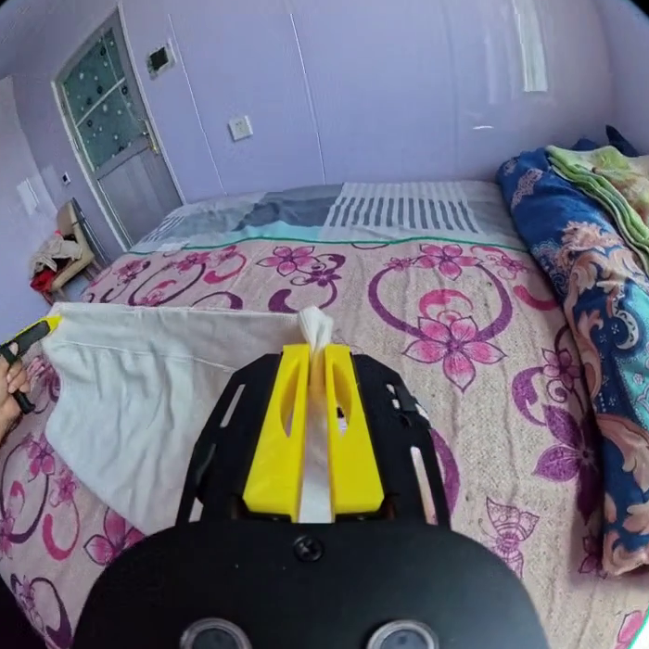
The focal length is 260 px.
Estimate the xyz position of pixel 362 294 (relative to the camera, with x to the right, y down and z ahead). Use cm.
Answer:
(6.3, -5.1, 43.6)

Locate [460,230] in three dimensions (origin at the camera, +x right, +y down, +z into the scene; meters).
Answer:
(0.329, -0.234, 0.571)

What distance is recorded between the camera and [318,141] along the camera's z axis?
897 millimetres

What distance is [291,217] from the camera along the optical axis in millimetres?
755

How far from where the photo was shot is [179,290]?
551mm

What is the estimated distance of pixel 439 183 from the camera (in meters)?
0.826

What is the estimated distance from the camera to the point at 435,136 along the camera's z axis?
772 millimetres

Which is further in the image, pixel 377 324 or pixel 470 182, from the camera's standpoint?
pixel 470 182

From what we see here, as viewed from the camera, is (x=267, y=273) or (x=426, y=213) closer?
(x=267, y=273)

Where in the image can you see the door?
(118, 146)

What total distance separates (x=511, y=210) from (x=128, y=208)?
77.68 inches

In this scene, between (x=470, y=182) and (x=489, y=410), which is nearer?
(x=489, y=410)

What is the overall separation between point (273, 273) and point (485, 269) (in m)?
0.411

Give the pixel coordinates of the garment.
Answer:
(146,396)

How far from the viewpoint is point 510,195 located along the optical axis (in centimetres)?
58.0

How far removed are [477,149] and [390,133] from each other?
12.61 inches

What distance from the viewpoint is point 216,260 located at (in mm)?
627

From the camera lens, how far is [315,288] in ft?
1.531

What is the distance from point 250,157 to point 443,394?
3.856 feet
